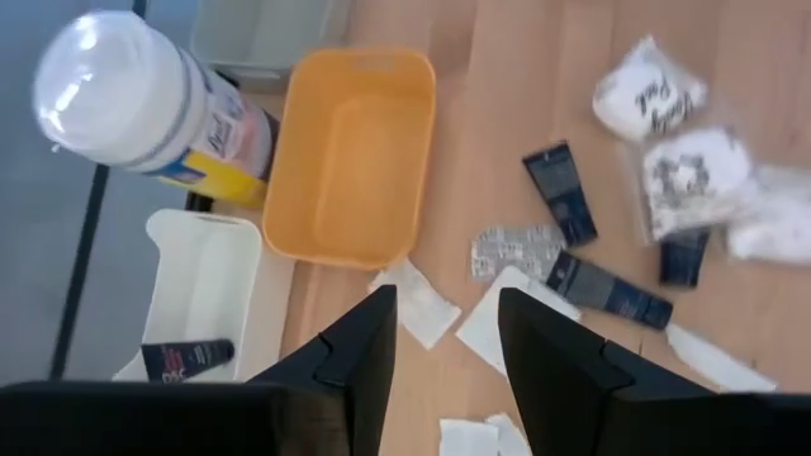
- The dark shave-butter tube seen at column 592, row 289 sideways from the fingers: how far in inches? Digits only. Count right as positive.
= 6.1
- How far are the pincers' tips from the small white sachet seen at column 428, row 314 in inches? Digits only.
= 12.1
- Depth to the dark shave-butter tube seen at column 592, row 289, please. [inches] Digits only.
= 14.5
- The small dark tube seen at column 550, row 164 is to the right of the end effector, true?
= Yes.
- Along the gripper's pointing direction, how far is the fingertip plane from the small dark tube seen at column 550, row 164 in inches? Digits only.
= 11.9
